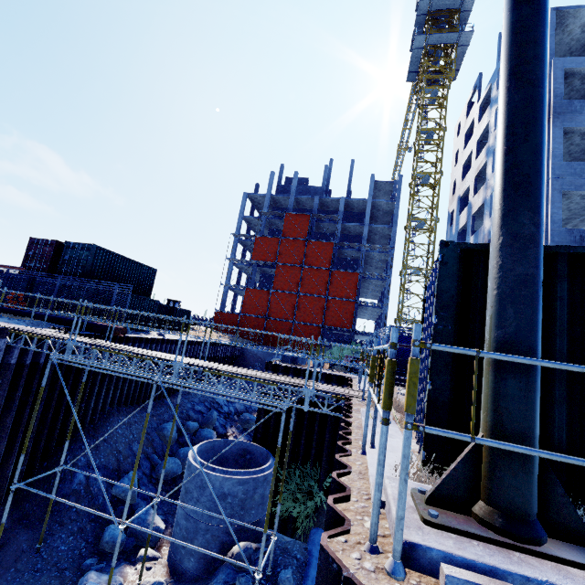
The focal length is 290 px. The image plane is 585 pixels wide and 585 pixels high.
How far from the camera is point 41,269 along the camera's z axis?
63.6ft

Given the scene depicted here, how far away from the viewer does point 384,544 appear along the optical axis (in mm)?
1911

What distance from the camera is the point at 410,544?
174 centimetres

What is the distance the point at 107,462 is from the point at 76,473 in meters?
1.27

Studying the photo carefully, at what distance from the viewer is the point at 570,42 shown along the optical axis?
66.0 ft

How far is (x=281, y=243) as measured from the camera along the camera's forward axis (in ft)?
141

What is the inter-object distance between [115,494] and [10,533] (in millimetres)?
3191

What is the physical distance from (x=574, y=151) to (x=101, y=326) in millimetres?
30133

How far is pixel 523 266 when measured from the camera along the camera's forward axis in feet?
7.20

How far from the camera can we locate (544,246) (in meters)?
3.11

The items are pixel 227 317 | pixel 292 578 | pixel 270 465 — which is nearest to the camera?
pixel 292 578

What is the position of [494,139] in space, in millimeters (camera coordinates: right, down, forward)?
(17291, -13135, 25094)

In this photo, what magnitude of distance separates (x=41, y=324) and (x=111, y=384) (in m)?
4.29

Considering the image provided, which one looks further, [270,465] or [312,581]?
[270,465]

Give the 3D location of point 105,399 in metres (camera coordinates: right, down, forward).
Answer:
(-9.50, 5.46, 14.87)

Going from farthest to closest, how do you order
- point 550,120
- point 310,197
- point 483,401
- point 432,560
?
point 310,197
point 550,120
point 483,401
point 432,560

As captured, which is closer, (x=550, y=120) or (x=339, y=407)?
(x=339, y=407)

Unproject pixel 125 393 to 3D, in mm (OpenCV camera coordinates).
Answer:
(-9250, 5601, 16219)

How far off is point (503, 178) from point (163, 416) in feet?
66.3

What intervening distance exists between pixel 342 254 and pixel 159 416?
3459cm

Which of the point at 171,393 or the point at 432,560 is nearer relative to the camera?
the point at 432,560

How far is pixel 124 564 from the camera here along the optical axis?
9.86 meters

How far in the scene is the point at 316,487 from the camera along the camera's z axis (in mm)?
11461
